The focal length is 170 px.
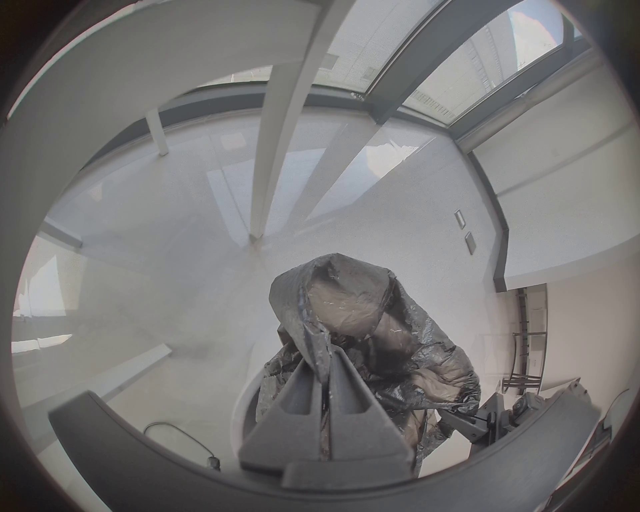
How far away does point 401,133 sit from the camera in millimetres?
822

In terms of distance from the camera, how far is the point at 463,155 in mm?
1434

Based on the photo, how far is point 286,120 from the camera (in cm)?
12.7

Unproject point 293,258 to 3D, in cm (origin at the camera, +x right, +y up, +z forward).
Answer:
(-6.5, -0.2, 41.1)

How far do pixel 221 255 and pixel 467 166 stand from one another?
7.484 ft

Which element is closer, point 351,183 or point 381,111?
point 351,183

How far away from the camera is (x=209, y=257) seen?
0.335 meters

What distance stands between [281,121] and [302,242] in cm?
31.4

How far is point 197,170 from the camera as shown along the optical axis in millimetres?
356

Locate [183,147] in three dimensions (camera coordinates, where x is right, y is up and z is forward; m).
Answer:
(-0.380, 0.305, 0.346)

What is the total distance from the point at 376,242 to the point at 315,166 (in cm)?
30.6

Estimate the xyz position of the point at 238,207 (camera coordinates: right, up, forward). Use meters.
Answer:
(-0.196, 0.121, 0.384)

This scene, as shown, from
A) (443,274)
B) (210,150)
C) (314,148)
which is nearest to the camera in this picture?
(210,150)

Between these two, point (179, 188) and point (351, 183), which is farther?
point (351, 183)

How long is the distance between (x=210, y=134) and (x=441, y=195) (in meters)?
1.099

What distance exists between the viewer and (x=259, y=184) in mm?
214

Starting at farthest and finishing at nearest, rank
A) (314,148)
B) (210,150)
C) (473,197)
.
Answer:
(473,197), (314,148), (210,150)

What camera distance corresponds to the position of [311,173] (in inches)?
19.26

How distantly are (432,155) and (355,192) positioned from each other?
89.5 centimetres

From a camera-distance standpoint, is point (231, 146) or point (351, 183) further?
point (351, 183)

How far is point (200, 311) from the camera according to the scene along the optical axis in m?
0.304

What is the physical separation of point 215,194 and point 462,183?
164.8 centimetres

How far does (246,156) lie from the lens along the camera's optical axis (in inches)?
16.42
